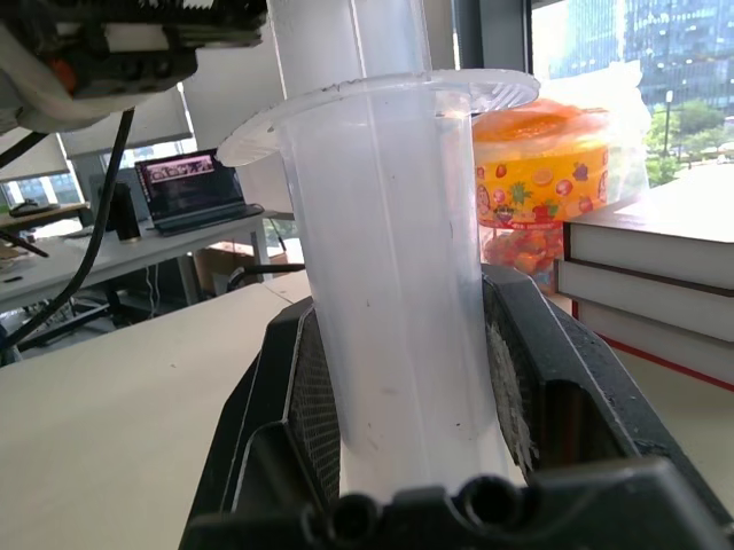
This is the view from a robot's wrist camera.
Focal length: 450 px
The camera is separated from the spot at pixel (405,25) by 3 in.
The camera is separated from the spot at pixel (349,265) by 3 in.
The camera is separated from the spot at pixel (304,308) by 4 in.
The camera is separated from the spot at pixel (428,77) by 3 in.
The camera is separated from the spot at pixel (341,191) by 3 in.
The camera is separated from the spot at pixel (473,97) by 3 in.
